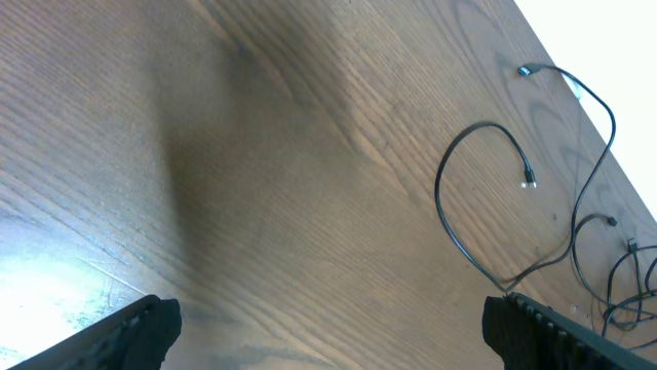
1. Depth of the spot at pixel 294,33 from the viewer?
29.5 cm
2. Depth of the spot at pixel 431,46 from the viewer?
38.2 cm
3. Depth of the spot at pixel 331,222 from the viewer?
31.4 cm
4. Depth of the spot at pixel 348,176 from the viewer?
32.4 cm
5. Depth of the spot at pixel 214,318 from the viewer?
26.0 cm
